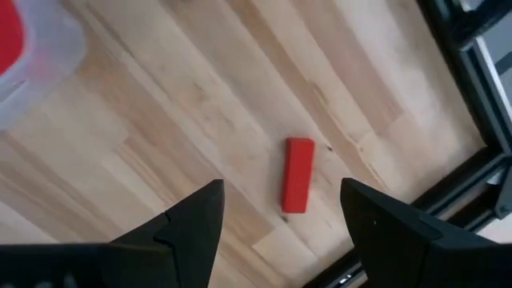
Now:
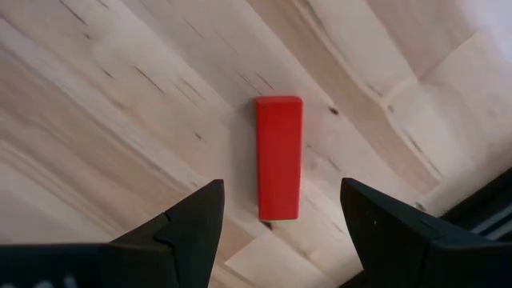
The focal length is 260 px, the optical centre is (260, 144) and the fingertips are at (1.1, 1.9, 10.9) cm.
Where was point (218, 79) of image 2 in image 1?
[268, 126]
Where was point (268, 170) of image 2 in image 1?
[292, 181]
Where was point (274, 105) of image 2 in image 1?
[298, 142]
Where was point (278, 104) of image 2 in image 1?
[300, 142]
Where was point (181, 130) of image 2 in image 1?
[240, 154]
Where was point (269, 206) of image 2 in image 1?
[289, 204]
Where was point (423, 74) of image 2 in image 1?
[379, 132]
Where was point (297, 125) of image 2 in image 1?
[311, 155]
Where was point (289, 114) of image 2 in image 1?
[307, 148]
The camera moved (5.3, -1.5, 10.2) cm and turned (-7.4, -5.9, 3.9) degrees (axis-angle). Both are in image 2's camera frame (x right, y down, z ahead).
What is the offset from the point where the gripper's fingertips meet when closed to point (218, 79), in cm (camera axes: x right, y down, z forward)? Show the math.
Same point in image 1: (268, 126)
Lens distortion: small
With the camera's turn undone = (268, 126) rotated by (7.4, 5.9, -3.9) degrees = (293, 90)
Disparity in x = 293 − 218 = 75 px
Pixels from centre = 293 − 260 = 33 px
Depth = (focal length × move right − pixels from centre × move ahead) ÷ disparity = (260 × 5.3 − 33 × 10.2) ÷ 75 = (1378 − 336.6) ÷ 75 = 1041.4 ÷ 75 = 13.9 cm
Right of the camera = (x − centre x) × depth ÷ focal length = (218 − 260) × 13.9 ÷ 260 = -2.2 cm
Down from the camera = (y − centre y) × depth ÷ focal length = (79 − 144) × 13.9 ÷ 260 = -3.5 cm
From the fingertips = (right, down, depth) − fingertips = (-2.2, -3.5, 13.9) − (1.1, 1.9, 10.9) = (-3.3, -5.4, 3.0) cm
Is that point where the fingertips would close? no
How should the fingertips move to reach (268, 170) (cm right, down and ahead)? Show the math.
Same point in image 1: (292, 181)
Lens distortion: small
With the camera's turn undone = (292, 181) rotated by (7.4, 5.9, -3.9) degrees = (321, 144)
Disparity in x = 321 − 268 = 53 px
Pixels from centre = 321 − 260 = 61 px
Depth = (focal length × move right − pixels from centre × move ahead) ÷ disparity = (260 × 5.3 − 61 × 10.2) ÷ 53 = (1378 − 622.2) ÷ 53 = 755.8 ÷ 53 = 14.3 cm
Right of the camera = (x − centre x) × depth ÷ focal length = (268 − 260) × 14.3 ÷ 260 = 0.4 cm
Down from the camera = (y − centre y) × depth ÷ focal length = (170 − 144) × 14.3 ÷ 260 = 1.4 cm
From the fingertips = (right, down, depth) − fingertips = (0.4, 1.4, 14.3) − (1.1, 1.9, 10.9) = (-0.7, -0.5, 3.4) cm
Is that point where the fingertips would close? no
